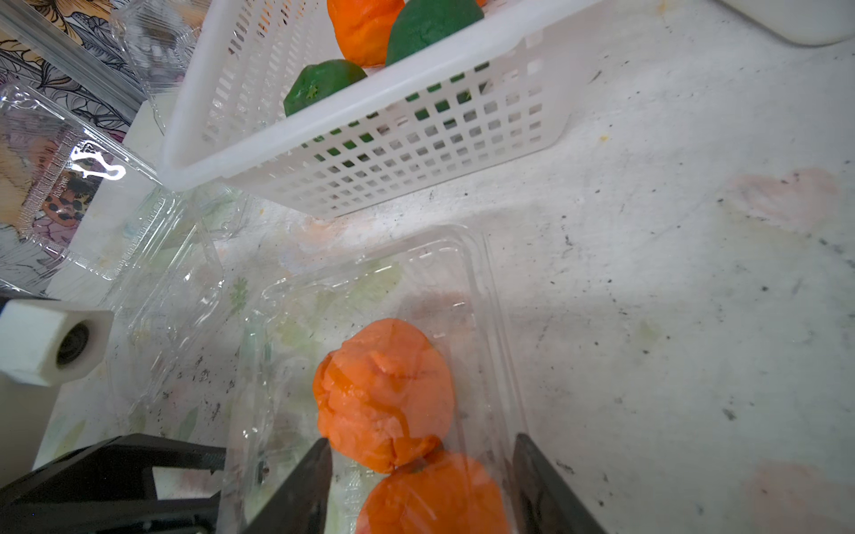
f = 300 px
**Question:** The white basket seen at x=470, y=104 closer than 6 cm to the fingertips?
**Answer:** no

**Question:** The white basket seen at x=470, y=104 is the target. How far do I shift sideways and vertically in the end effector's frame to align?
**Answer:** 2.3 cm right; 9.3 cm up

